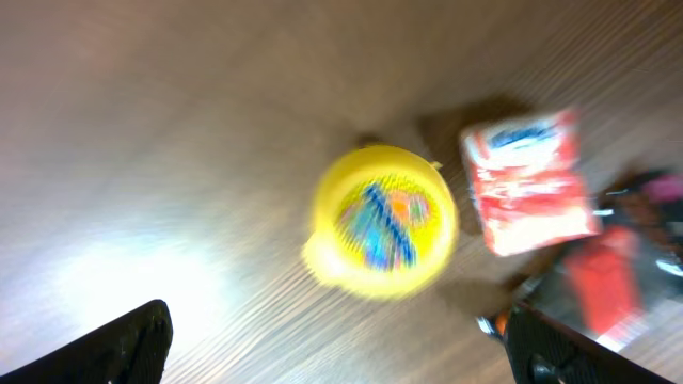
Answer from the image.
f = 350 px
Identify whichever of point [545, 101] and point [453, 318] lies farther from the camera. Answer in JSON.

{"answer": "point [453, 318]"}

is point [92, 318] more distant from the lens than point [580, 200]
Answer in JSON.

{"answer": true}

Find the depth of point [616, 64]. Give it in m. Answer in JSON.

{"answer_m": 0.193}

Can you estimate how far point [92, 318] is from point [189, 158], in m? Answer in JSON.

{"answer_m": 0.141}

